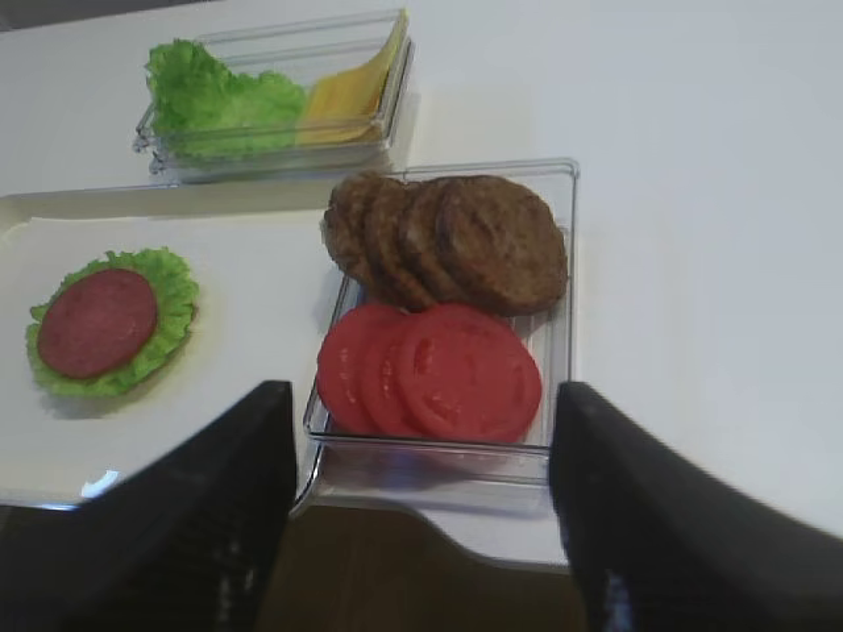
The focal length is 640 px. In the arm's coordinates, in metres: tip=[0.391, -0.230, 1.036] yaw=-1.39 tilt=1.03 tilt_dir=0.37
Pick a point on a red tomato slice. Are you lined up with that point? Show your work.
Red tomato slice: at (469, 381)
Going straight down, the gripper lands at: (558, 618)
Gap right in the picture ~ -0.029 m
Gap up in the picture ~ 0.108 m
Picture right, in the arm's axes = (cos(yaw), sin(yaw)) = (cos(-1.39), sin(-1.39)) = (0.180, -0.984)
Picture up, in the arm's axes = (-sin(yaw), cos(yaw)) = (0.984, 0.180)
Move = gap right * picture right + gap up * picture up = -0.029 * (0.180, -0.984) + 0.108 * (0.984, 0.180) = (0.101, 0.048) m
Target = tip + move = (0.391, -0.230) + (0.101, 0.048) = (0.492, -0.182) m
Length of the move = sqrt(0.101**2 + 0.048**2) = 0.112 m
Lined up (within 0.02 m)? 0.112 >= 0.02, so no
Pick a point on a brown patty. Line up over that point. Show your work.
Brown patty: at (498, 237)
Going straight down, the gripper lands at: (558, 618)
Gap right in the picture ~ -0.006 m
Gap up in the picture ~ 0.192 m
Picture right, in the arm's axes = (cos(yaw), sin(yaw)) = (cos(-1.39), sin(-1.39)) = (0.180, -0.984)
Picture up, in the arm's axes = (-sin(yaw), cos(yaw)) = (0.984, 0.180)
Move = gap right * picture right + gap up * picture up = -0.006 * (0.180, -0.984) + 0.192 * (0.984, 0.180) = (0.188, 0.040) m
Target = tip + move = (0.391, -0.230) + (0.188, 0.040) = (0.579, -0.190) m
Length of the move = sqrt(0.188**2 + 0.040**2) = 0.192 m
Already lined up (within 0.02 m)? 0.192 >= 0.02, so no
